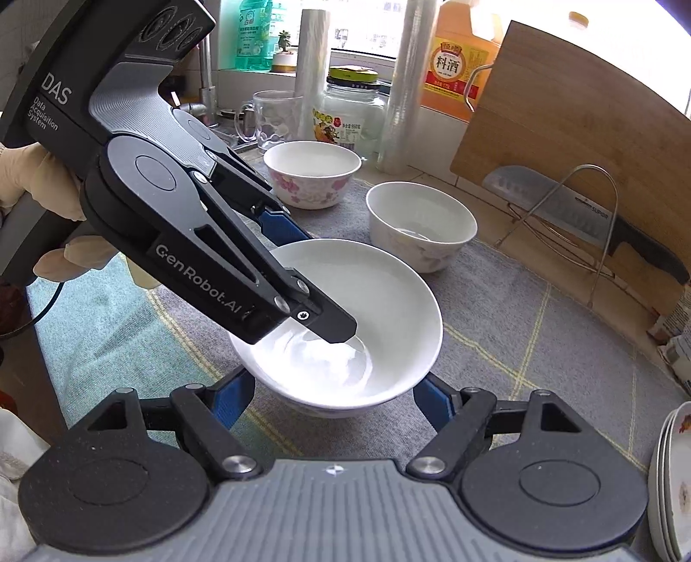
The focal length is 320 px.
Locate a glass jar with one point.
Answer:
[354,113]

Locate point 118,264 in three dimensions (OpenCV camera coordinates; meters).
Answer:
(-0.210, -0.031, 0.265)

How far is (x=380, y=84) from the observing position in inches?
15.66

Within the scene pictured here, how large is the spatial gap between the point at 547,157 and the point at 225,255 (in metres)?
0.38

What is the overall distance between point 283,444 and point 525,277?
11.95 inches

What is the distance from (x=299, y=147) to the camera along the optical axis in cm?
37.4

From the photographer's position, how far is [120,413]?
7.4 centimetres

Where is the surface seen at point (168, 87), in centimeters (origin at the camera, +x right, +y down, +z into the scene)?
(-47.9, -60.5, 70.2)

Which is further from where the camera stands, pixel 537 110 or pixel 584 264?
pixel 584 264

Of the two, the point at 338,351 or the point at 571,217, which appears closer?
the point at 338,351

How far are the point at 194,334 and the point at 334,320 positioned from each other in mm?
136

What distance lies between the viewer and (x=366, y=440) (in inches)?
7.30

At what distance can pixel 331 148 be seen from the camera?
0.38 meters

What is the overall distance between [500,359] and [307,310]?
19.2 cm

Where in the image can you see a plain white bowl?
(346, 303)

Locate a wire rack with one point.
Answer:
(562, 216)

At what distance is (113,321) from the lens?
0.715 ft

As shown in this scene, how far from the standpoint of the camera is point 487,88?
0.31 metres

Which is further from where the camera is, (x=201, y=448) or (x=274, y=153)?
(x=274, y=153)

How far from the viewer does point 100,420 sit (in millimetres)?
66

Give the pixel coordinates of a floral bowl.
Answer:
[311, 173]
